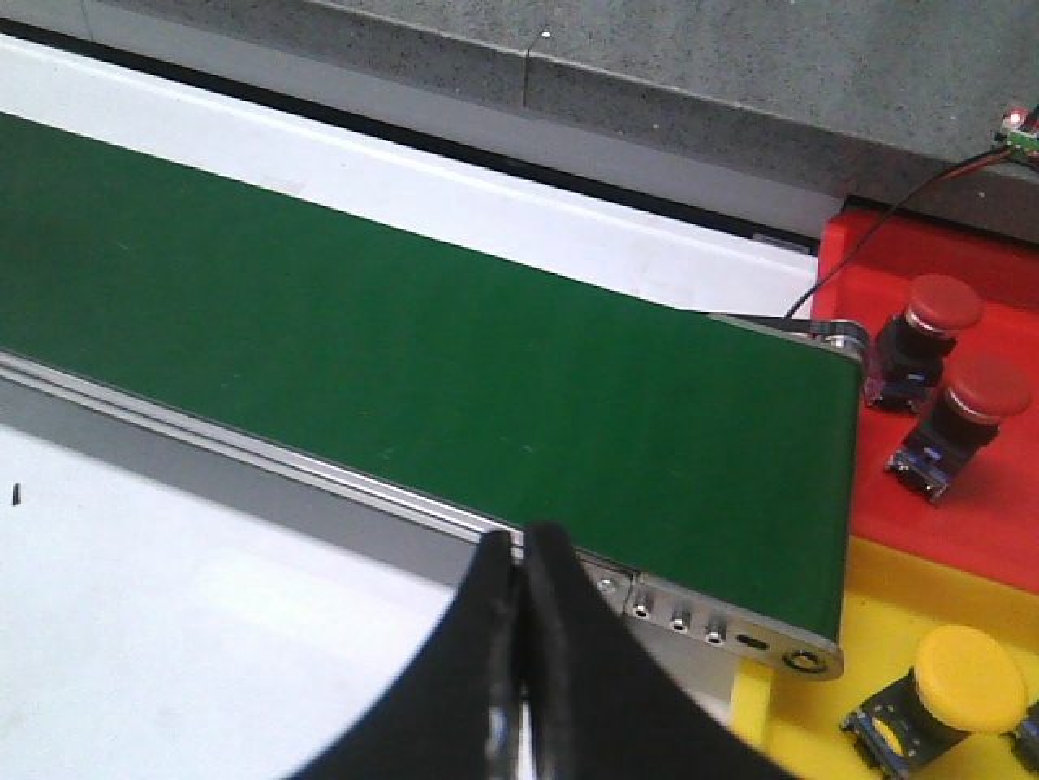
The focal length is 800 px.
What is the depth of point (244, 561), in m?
0.375
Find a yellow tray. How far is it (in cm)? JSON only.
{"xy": [900, 593], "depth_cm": 37.4}
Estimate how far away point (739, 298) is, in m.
0.515
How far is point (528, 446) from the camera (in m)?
0.342
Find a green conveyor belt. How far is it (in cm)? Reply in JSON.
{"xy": [521, 394], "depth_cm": 36.0}
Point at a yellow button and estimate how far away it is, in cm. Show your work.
Pixel: (968, 678)
Endpoints: (916, 679), (1021, 679)
Span in the image = 1021 - 916 = 105 px
Real span ≈ 3.6 cm
Distance from the camera = focal length * real span / span in the image = 800 * 3.6 / 105 = 27.4 cm
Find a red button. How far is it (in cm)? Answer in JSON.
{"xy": [947, 304], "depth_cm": 40.6}
